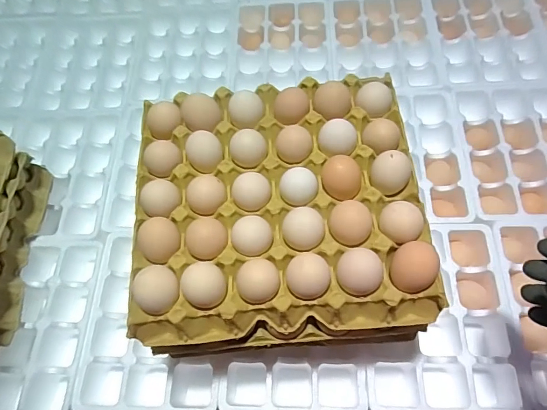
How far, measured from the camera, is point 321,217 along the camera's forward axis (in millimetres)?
363

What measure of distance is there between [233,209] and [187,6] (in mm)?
583

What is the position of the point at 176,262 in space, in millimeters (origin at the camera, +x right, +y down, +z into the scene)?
(-92, 55, 355)

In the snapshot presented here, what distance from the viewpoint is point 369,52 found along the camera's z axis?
683 millimetres

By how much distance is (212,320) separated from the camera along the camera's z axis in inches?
13.94

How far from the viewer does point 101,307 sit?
20.42 inches

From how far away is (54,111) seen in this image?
0.67m

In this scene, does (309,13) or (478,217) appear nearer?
(478,217)

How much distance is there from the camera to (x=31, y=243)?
556 millimetres

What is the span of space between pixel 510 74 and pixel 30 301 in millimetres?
843

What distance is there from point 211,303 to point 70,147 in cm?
44.7

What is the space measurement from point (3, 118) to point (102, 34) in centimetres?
24.5

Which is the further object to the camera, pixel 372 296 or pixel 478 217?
pixel 478 217

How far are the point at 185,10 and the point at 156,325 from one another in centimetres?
65.3

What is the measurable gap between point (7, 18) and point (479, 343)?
1034 mm

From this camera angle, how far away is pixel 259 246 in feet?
1.21

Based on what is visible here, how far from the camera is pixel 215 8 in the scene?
0.76 metres

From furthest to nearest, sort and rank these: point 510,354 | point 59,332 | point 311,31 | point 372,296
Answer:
point 311,31 > point 59,332 > point 510,354 > point 372,296

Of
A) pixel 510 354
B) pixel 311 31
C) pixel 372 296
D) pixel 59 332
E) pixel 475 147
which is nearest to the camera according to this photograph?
pixel 372 296

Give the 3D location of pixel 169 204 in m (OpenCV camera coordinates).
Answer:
(-0.108, -0.001, 0.389)

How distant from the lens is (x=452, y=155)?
57.9cm

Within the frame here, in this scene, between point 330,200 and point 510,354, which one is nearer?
point 330,200

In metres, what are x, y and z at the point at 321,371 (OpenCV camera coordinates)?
(0.068, 0.237, 0.524)
